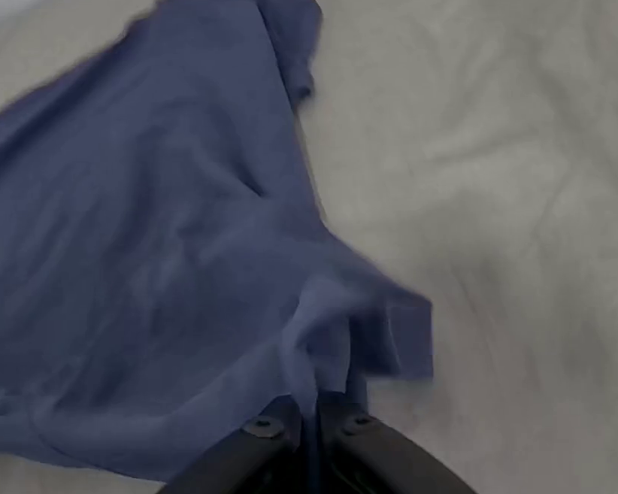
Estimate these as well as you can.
Give me the range from the camera to the spot at x=561, y=112.
(A) 49.7 cm
(B) 109.3 cm
(C) 10.3 cm
(D) 22.6 cm
Answer:
(D)
Please tell me the depth of the spot at x=413, y=454 as seen from the camera.
(A) 10.9 cm
(B) 7.7 cm
Answer:
(B)
Guess how far the spot at x=222, y=122 is from the lens.
(A) 60.6 cm
(B) 28.9 cm
(C) 13.8 cm
Answer:
(B)
what is distance between the spot at x=263, y=454 and the spot at x=561, y=112
(A) 17.5 cm
(B) 25.4 cm
Answer:
(B)
Estimate the real-world distance between the spot at x=8, y=250 and the spot at x=222, y=122.
(A) 20.0 cm
(B) 41.0 cm
Answer:
(A)
Can you tell how far the spot at x=346, y=210 is from the camera?
(A) 7.4 cm
(B) 13.1 cm
(C) 4.1 cm
(D) 23.4 cm
Answer:
(D)
